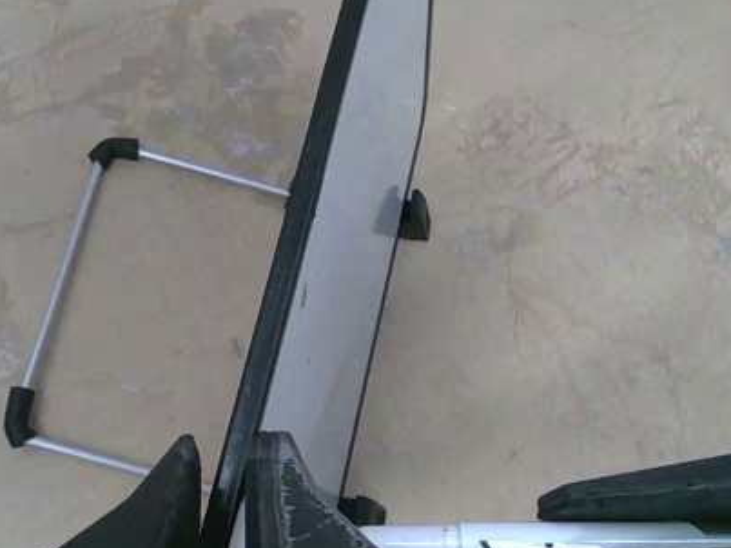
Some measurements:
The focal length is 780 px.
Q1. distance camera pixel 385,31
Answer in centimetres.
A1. Approximately 21 centimetres.

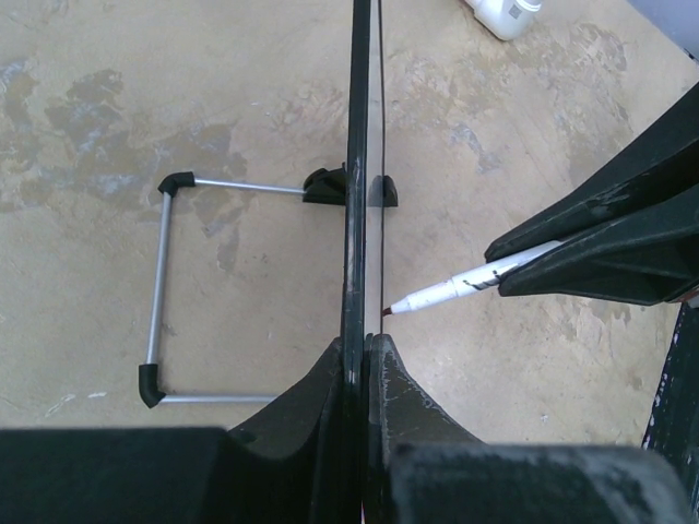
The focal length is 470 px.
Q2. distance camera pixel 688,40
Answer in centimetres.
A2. Approximately 60 centimetres.

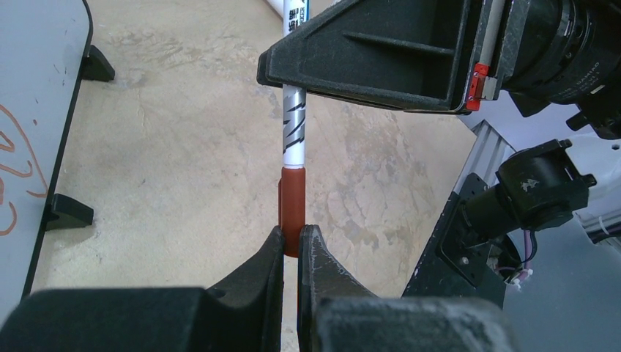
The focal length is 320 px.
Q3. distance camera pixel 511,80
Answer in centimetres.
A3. Approximately 17 centimetres.

